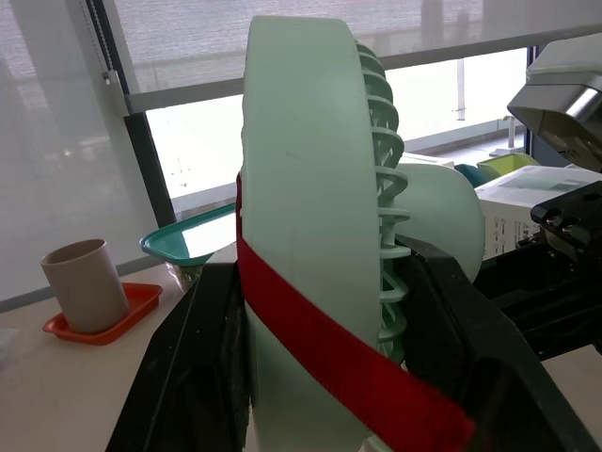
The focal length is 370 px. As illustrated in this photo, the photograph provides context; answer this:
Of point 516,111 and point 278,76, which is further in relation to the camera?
point 516,111

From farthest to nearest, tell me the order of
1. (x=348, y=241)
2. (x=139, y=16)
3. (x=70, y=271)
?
(x=139, y=16) → (x=70, y=271) → (x=348, y=241)

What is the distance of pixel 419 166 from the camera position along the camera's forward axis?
0.392ft

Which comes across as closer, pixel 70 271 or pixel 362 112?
pixel 362 112

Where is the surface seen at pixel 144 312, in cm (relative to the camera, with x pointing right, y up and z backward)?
(-19.7, -11.0, -45.7)

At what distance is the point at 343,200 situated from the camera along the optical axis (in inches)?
2.71

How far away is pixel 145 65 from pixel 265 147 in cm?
64.3

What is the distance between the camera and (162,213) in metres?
0.684

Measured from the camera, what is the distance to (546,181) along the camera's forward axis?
1.390 feet

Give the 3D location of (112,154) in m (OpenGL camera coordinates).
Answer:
(-0.325, 0.118, -0.627)

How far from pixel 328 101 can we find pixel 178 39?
649 mm

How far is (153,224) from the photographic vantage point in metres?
0.693

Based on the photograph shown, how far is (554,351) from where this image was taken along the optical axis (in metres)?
0.123

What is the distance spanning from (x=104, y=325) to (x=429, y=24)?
2.820 ft

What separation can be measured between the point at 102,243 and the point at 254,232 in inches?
17.44

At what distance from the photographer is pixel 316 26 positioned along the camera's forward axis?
8.6 cm

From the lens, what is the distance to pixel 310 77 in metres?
0.077

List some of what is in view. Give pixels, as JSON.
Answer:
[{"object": "red band", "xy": [349, 358]}]
